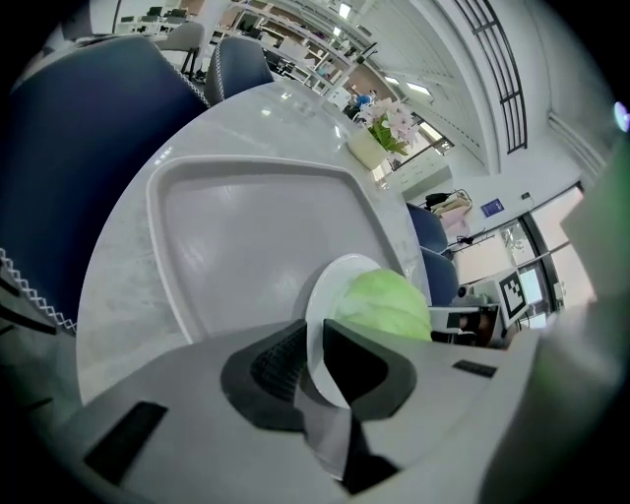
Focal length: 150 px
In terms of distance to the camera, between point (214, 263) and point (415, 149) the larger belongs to point (415, 149).
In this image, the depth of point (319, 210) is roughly 18.8 centimetres.
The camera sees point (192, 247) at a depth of 8.9 centimetres.
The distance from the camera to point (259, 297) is 10.8 centimetres.
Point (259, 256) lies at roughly 12.0 centimetres from the camera.
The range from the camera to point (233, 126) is 17.1 centimetres.
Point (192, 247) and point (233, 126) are 20.6 centimetres apart.
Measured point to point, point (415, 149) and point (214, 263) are 568.0 centimetres apart.
